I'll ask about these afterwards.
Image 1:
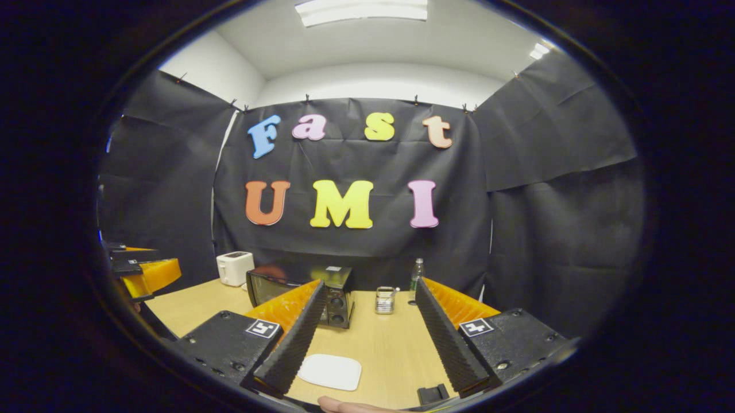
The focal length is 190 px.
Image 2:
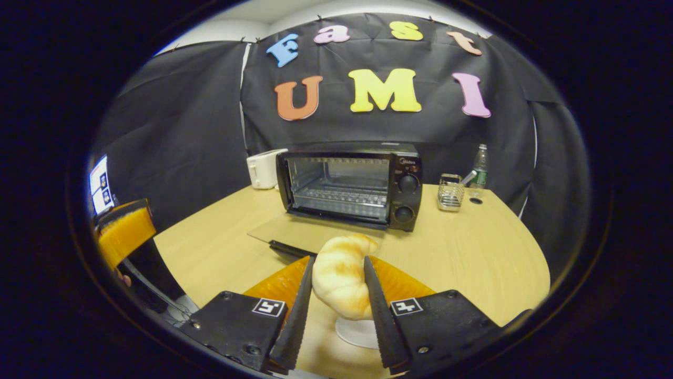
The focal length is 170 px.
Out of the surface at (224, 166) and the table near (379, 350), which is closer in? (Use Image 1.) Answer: The table near (379, 350)
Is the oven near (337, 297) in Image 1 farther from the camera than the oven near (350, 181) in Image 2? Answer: No
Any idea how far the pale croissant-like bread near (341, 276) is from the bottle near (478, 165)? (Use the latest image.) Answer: Roughly 65.8cm
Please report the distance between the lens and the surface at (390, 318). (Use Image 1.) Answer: Roughly 60.6cm
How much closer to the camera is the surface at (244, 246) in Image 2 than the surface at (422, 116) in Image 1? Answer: 75.9cm
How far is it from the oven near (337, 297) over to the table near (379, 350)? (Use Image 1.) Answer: Roughly 23.1cm
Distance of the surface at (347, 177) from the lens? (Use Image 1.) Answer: Roughly 109.4cm
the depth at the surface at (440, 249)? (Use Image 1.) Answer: Roughly 99.2cm
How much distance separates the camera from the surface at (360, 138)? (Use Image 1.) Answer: Roughly 112.7cm
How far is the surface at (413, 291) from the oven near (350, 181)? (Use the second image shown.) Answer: Roughly 57.7cm
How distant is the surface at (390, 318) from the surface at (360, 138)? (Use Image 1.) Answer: Roughly 114.9cm
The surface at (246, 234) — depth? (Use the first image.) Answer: Roughly 103.5cm
